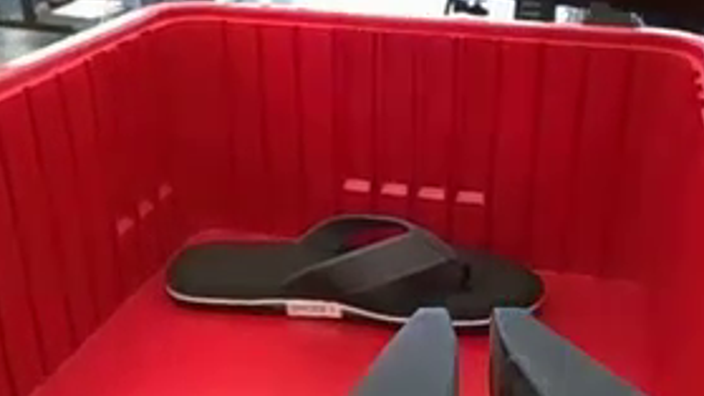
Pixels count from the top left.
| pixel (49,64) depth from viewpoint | 0.511 m |
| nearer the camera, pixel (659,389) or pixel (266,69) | pixel (659,389) |
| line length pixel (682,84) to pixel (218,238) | 0.392 m |
